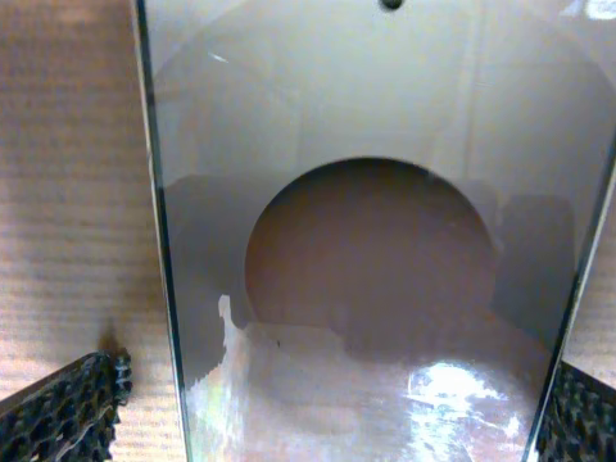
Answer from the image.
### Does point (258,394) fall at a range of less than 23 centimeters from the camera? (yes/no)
Yes.

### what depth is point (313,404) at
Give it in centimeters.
Approx. 9.7 centimeters.

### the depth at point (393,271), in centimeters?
Approx. 8.4 centimeters.

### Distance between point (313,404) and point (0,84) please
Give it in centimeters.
Approx. 8.9 centimeters.

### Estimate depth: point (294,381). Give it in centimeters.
Approx. 9.5 centimeters.

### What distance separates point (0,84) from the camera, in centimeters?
Approx. 7.7 centimeters.

